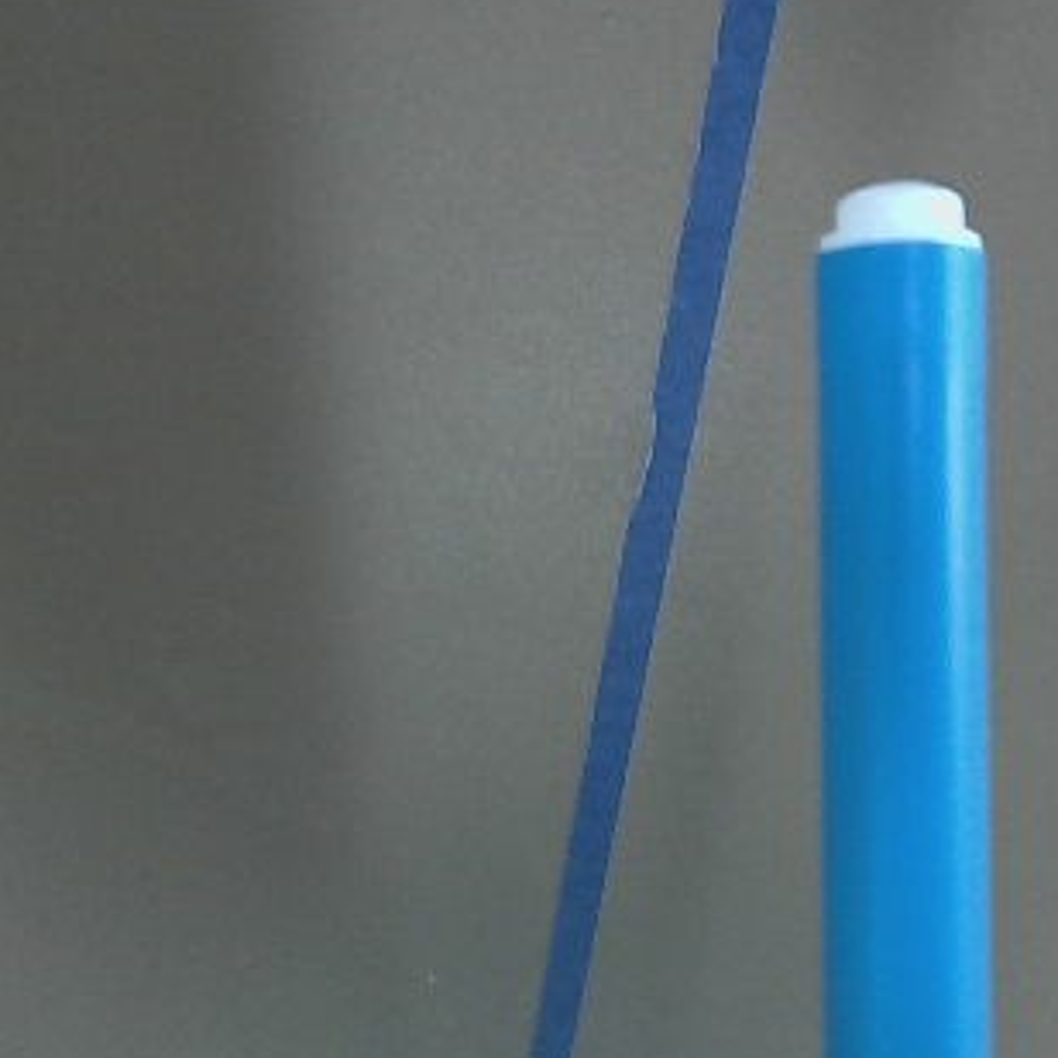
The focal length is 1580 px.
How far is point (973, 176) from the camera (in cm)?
31.1
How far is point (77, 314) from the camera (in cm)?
31.3
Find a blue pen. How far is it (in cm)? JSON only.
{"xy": [905, 733], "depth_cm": 12.4}
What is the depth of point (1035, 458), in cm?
33.7
